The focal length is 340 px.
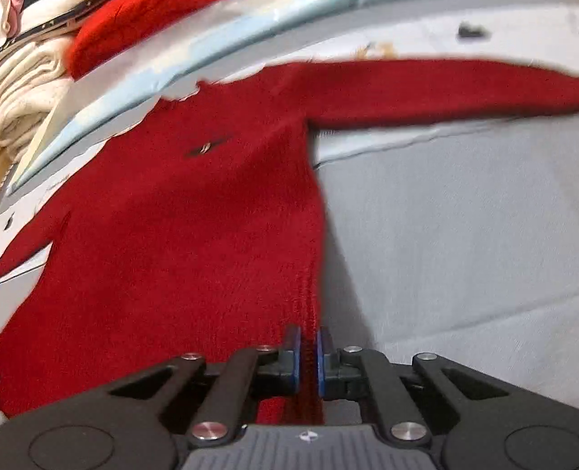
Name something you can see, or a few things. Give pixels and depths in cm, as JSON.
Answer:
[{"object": "pale blue cloth", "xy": [267, 10], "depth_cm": 70.9}]

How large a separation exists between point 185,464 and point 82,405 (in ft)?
0.102

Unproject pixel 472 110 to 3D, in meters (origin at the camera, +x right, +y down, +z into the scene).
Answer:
(0.214, -0.152, 0.342)

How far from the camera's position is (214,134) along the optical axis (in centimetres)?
48.2

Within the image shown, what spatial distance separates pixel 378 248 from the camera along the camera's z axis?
305mm

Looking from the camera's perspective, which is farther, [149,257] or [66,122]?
[66,122]

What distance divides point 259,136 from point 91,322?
30.8 centimetres

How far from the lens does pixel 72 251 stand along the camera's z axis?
1.505 feet

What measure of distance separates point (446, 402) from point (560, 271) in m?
0.253

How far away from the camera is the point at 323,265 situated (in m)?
0.317

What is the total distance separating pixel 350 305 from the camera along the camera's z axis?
285 millimetres

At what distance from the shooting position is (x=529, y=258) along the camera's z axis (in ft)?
0.791

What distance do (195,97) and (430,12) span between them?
483mm

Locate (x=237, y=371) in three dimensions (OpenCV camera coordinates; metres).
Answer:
(-0.014, 0.036, 0.083)

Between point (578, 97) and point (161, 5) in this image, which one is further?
point (161, 5)

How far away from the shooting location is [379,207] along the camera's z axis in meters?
0.328

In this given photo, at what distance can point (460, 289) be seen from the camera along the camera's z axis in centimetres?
25.5

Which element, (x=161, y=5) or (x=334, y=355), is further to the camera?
(x=161, y=5)
